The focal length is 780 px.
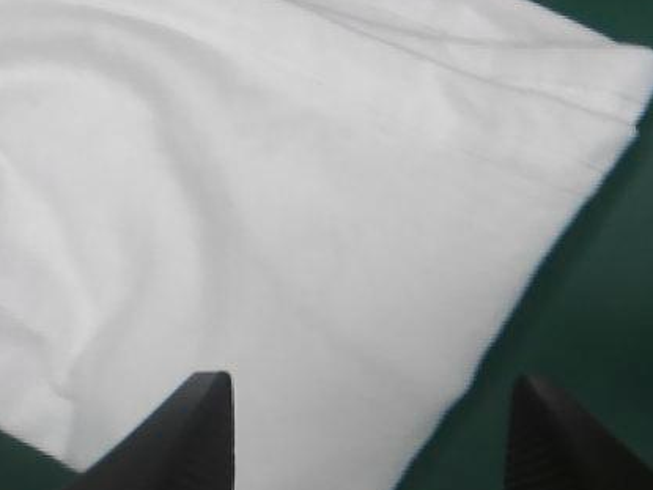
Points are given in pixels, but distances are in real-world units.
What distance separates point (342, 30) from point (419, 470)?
0.431 feet

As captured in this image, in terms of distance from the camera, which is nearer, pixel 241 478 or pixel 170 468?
pixel 170 468

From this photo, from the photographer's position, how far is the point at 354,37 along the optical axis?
0.230 meters

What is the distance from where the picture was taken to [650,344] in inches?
7.67

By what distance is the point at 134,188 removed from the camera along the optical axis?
0.263 m

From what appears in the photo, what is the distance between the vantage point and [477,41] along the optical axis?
217mm

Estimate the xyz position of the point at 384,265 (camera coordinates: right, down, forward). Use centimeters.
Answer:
(1.7, 0.6, 22.4)

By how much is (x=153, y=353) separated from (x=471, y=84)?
0.131 m

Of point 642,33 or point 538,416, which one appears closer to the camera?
point 538,416

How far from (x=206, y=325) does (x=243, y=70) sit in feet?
0.269

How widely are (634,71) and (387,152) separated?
0.070 metres

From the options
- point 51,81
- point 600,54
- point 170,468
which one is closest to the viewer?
point 170,468

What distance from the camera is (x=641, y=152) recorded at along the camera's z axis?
198 millimetres

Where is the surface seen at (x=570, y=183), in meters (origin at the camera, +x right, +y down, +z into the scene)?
(0.064, -0.016, 0.202)

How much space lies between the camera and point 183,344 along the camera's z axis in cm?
25.1

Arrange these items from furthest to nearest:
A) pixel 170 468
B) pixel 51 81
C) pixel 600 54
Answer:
1. pixel 51 81
2. pixel 600 54
3. pixel 170 468

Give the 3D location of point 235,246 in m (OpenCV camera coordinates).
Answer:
(-0.029, 0.000, 0.249)

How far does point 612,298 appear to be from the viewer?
0.200 m

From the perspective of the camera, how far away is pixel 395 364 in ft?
0.710

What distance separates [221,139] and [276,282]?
0.166ft

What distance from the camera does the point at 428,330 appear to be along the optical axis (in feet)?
0.704

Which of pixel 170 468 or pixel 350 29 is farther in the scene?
pixel 350 29

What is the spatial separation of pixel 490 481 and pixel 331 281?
0.072 m
